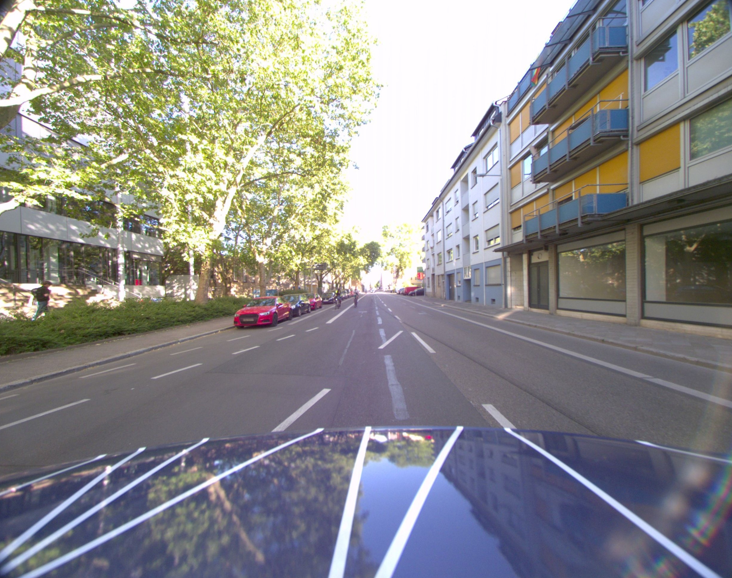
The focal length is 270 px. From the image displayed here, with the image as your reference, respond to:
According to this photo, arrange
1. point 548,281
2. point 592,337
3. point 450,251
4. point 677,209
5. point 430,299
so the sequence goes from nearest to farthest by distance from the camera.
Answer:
point 677,209
point 592,337
point 548,281
point 450,251
point 430,299

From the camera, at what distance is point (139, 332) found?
10.2 metres

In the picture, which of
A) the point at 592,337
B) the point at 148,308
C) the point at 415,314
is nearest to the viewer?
the point at 592,337

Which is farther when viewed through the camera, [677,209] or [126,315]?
[126,315]

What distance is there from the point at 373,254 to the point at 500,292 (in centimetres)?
3312

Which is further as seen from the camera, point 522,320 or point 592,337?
point 522,320

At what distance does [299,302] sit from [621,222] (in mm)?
15734

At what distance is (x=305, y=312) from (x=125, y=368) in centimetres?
1214

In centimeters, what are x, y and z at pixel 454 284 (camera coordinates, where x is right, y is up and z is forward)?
(995, 52, 2987)

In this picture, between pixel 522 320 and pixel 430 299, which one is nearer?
pixel 522 320

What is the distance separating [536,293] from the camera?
47.2 ft

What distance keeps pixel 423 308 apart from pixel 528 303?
8842 mm

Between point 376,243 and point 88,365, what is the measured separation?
4299 centimetres

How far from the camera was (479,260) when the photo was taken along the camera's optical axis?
2181 cm

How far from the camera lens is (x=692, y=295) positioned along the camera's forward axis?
41.0 feet

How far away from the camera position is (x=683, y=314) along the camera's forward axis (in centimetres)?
753

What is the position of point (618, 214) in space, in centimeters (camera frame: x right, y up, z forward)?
(793, 234, 838)

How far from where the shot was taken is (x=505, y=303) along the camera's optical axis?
56.3 ft

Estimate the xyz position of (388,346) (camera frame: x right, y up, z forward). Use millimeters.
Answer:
(676, -1684, 7898)

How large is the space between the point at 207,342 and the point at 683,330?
14981mm

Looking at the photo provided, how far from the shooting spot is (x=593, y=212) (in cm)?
892

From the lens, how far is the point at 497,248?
1860cm

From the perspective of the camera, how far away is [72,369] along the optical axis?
6.43m
